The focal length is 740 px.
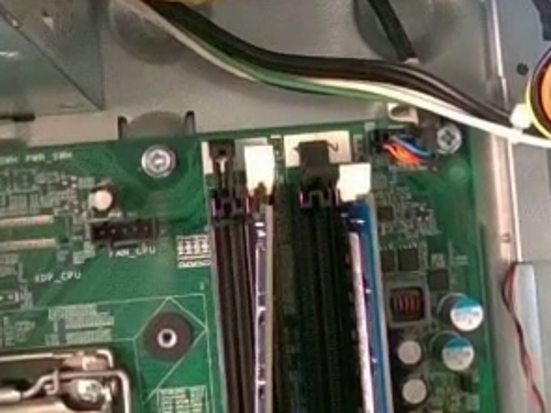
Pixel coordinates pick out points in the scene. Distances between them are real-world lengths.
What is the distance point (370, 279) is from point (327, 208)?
22mm

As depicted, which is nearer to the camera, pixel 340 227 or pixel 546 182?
pixel 340 227

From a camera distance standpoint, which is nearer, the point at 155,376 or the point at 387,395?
the point at 387,395

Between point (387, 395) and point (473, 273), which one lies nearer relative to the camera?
point (387, 395)

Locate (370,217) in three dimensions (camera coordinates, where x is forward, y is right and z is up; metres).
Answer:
(0.158, 0.020, -0.002)

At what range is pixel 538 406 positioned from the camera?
18.7cm

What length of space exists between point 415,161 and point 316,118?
2.8 centimetres

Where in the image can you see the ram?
[266, 326]

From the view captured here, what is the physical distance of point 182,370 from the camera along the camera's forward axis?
0.183m

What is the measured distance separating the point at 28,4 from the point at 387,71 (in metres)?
0.101

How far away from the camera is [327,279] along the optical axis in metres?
0.176

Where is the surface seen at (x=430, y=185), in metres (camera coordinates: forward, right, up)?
(0.191, 0.039, 0.005)

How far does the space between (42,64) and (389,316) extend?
0.335ft

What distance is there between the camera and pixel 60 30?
131 millimetres

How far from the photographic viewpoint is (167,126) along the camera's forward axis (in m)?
0.191

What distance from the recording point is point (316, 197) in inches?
6.90

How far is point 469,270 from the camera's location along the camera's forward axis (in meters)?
0.190

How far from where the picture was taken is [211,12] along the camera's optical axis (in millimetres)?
191
